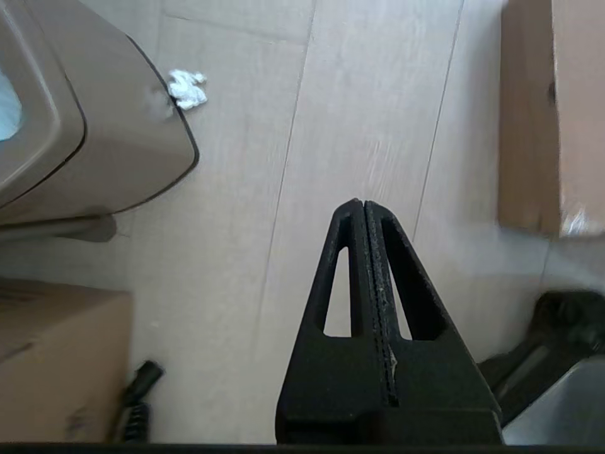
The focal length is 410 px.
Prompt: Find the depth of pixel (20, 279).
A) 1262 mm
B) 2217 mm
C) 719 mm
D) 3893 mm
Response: C)

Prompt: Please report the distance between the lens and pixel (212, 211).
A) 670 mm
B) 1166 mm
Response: A)

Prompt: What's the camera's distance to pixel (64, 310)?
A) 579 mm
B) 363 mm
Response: A)

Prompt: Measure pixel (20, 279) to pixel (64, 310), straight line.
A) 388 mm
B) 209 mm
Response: B)

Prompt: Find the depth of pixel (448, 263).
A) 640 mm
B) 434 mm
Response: A)

